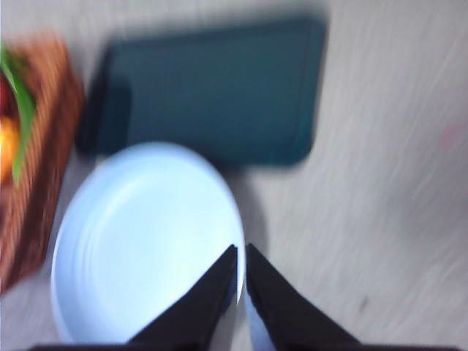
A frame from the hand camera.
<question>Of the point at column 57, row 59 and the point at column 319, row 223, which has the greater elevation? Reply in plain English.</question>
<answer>The point at column 57, row 59 is higher.</answer>
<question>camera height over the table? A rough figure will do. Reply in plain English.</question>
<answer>The camera is at 0.25 m.</answer>
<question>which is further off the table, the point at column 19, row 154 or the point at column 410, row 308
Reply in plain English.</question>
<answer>It's the point at column 19, row 154.</answer>
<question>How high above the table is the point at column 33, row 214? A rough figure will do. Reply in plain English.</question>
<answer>It's 0.03 m up.</answer>
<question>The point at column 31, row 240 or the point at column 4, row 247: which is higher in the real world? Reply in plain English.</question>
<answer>The point at column 4, row 247 is higher.</answer>
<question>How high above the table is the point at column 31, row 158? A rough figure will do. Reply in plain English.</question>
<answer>It's 0.06 m up.</answer>
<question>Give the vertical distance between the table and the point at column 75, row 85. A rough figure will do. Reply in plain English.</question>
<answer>Its height is 0.02 m.</answer>
